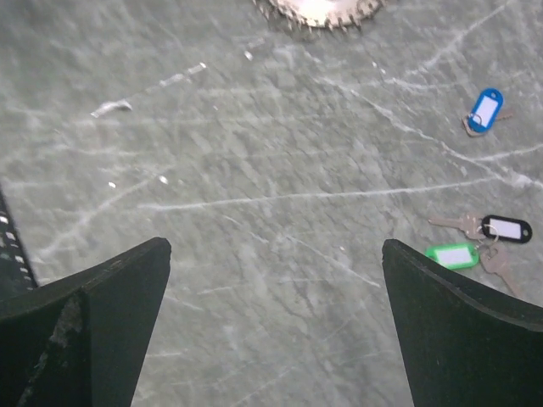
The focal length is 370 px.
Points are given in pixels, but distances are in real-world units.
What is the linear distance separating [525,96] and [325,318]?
0.288 meters

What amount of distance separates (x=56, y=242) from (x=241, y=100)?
208mm

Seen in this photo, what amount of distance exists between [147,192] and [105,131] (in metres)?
0.070

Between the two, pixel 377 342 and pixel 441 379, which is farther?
pixel 377 342

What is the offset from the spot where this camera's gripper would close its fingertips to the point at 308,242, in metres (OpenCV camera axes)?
(0.032, 0.017, 0.178)

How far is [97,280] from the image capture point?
100 millimetres

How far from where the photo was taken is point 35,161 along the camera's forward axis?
1.117 feet

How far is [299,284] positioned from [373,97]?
189mm

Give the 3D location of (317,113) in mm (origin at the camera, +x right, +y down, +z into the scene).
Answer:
(44, -85, 344)

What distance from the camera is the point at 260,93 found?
34.7cm

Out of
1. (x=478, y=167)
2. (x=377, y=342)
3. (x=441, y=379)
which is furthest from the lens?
(x=478, y=167)

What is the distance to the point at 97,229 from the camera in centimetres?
33.1

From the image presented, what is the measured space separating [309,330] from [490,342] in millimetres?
263

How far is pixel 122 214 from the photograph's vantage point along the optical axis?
13.09 inches

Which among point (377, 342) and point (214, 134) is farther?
point (214, 134)

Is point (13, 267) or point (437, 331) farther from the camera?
point (13, 267)

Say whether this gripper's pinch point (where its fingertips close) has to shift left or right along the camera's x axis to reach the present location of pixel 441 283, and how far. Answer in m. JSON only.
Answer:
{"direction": "right", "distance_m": 0.043}

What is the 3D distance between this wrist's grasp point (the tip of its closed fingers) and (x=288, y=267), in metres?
0.180

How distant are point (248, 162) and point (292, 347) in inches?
6.58

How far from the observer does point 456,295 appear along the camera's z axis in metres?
0.085

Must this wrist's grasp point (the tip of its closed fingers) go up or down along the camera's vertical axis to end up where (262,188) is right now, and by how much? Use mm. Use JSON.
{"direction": "up", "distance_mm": 31}

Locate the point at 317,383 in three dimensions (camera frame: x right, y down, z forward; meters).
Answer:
(0.040, 0.153, 0.311)

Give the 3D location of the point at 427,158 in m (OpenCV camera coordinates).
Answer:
(0.146, -0.042, 0.337)

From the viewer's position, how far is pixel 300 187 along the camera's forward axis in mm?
335

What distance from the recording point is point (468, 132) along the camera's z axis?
33.9 cm

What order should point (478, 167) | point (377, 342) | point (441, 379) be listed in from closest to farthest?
1. point (441, 379)
2. point (377, 342)
3. point (478, 167)

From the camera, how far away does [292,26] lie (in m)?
0.356
